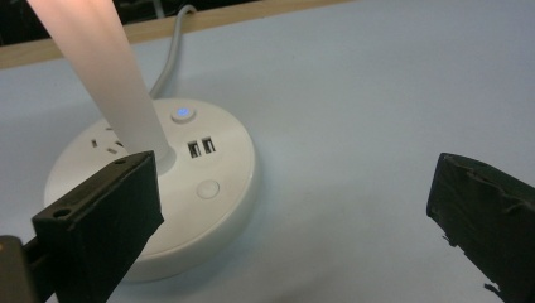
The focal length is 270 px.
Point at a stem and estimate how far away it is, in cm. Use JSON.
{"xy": [107, 70], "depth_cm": 10.3}
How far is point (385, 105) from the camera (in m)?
0.236
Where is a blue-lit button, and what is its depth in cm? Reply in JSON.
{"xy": [183, 114], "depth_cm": 18.0}
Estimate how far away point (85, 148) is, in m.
0.163
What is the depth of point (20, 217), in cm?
16.7
